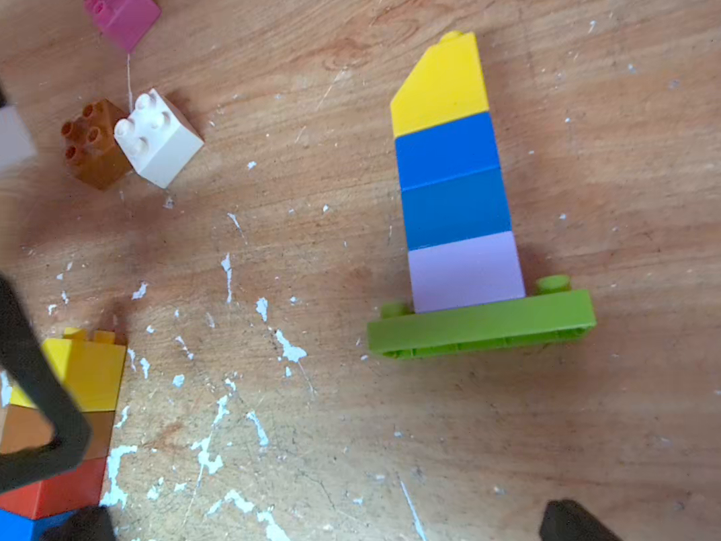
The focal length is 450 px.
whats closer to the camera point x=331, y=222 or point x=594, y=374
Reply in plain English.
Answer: Point x=594, y=374.
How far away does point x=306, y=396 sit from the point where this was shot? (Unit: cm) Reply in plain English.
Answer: Approximately 18.1 cm.
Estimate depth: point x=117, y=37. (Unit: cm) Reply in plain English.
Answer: Maybe 25.6 cm.
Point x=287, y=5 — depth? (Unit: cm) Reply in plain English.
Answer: It's about 23.3 cm away.
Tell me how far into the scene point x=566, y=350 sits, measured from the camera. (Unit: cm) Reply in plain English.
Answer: I'd estimate 15.7 cm.
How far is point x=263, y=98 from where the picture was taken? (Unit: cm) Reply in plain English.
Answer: The depth is 22.4 cm.
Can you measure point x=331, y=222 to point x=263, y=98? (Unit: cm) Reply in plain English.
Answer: My estimate is 7.7 cm.
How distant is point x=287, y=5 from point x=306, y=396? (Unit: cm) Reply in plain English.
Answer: Just about 18.4 cm.
